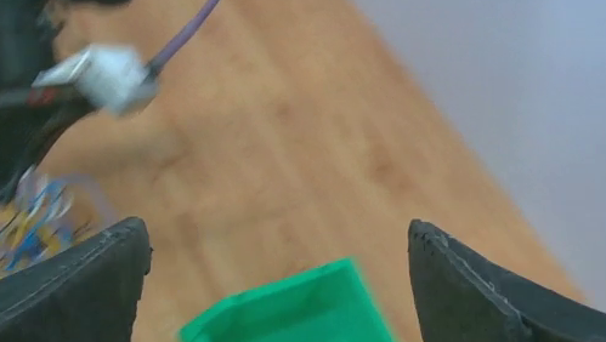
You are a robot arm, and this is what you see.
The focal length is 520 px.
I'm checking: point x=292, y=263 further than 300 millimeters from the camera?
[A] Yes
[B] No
[A] Yes
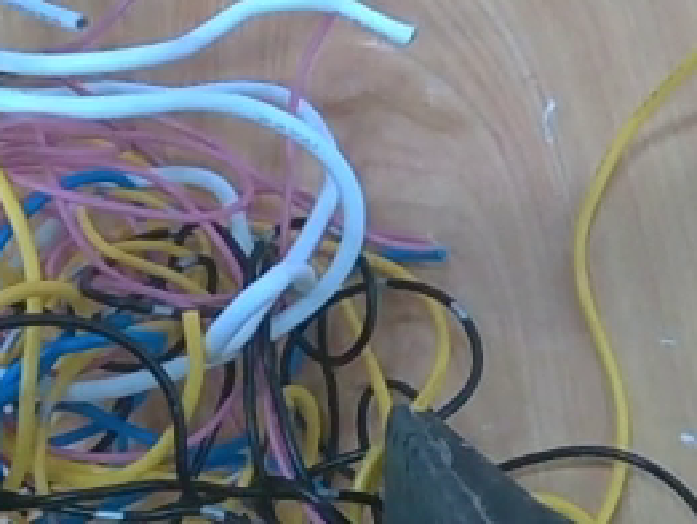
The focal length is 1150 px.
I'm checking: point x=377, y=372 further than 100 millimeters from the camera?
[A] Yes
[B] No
[A] Yes
